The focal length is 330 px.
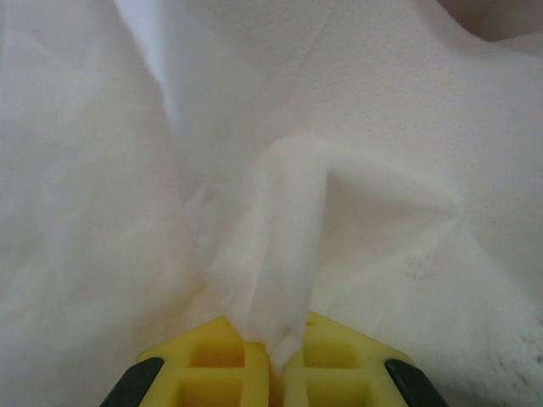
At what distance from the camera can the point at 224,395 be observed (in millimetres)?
60

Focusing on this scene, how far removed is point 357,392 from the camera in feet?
0.193

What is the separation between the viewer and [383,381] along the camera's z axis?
57 mm

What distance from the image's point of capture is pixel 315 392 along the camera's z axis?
5.8 cm

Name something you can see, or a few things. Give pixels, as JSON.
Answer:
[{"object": "white napkin", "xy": [339, 169]}]

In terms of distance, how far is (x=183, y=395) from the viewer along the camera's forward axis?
5.9cm

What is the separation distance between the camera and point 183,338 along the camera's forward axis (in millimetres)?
71

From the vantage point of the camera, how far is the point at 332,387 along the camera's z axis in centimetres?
5.9

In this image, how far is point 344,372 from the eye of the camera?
60 millimetres
